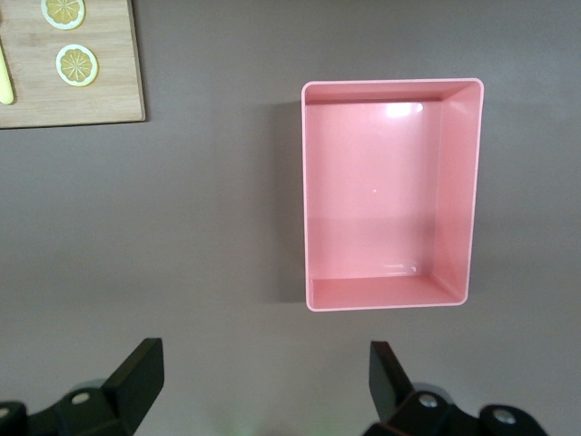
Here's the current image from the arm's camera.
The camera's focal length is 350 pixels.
- Who's farther from the camera here, point (441,330) or point (383,409)?
- point (441,330)
- Next, the distance between point (441,330) and point (279,411).
- 34 cm
- Point (254,100) — depth?
- 55 cm
- what depth is point (258,381) at
- 65 cm
